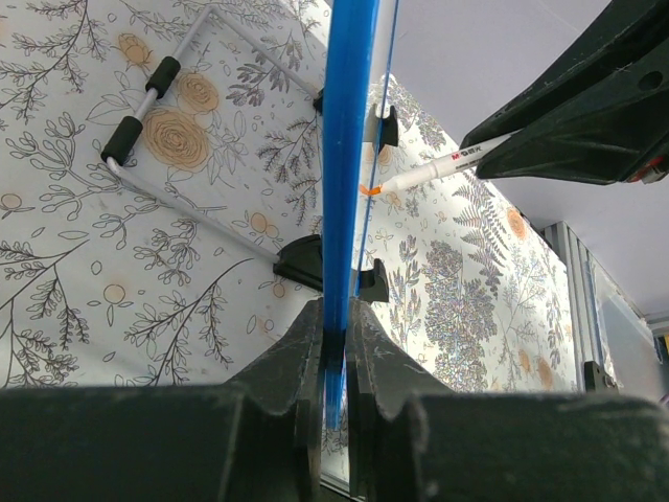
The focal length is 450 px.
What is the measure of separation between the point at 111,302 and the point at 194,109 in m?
0.125

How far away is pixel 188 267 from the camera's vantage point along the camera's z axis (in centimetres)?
22.8

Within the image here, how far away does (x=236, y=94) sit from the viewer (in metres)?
0.290

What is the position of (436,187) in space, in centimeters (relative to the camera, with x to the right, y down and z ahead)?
(9.8, -6.1, 43.0)

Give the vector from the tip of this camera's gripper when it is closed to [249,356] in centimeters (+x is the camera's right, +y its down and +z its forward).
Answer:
(-4.6, 3.4, 8.3)

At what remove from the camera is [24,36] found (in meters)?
0.213

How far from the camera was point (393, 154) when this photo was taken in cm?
39.7

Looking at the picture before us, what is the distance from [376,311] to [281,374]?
9.08 inches

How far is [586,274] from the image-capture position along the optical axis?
62.8cm

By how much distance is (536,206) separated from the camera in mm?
630

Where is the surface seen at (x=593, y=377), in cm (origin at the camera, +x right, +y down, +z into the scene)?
(29.6, 14.4, 50.0)

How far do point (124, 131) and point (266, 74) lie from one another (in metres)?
0.127

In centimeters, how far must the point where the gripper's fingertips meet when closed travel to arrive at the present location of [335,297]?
5.1

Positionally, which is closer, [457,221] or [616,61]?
[616,61]

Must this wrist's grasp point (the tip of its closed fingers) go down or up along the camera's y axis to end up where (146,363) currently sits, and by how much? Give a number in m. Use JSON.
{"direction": "down", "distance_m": 0.029}

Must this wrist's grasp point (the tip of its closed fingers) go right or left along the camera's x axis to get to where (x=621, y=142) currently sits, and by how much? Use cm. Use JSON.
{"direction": "right", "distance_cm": 13.4}

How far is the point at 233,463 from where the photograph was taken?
3.5cm

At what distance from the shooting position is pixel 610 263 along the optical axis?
69.0 cm

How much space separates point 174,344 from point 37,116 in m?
0.120

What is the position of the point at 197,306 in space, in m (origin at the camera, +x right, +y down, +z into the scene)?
(-0.068, 0.028, 0.224)

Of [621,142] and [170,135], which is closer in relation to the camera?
[621,142]

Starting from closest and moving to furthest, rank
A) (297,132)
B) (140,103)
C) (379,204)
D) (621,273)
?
(140,103), (297,132), (379,204), (621,273)

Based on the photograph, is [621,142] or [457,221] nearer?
[621,142]

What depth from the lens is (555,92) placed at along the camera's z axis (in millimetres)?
207

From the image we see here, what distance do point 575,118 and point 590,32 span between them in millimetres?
43

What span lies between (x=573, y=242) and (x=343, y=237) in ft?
2.144

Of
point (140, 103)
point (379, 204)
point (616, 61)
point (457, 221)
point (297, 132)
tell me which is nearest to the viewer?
point (616, 61)
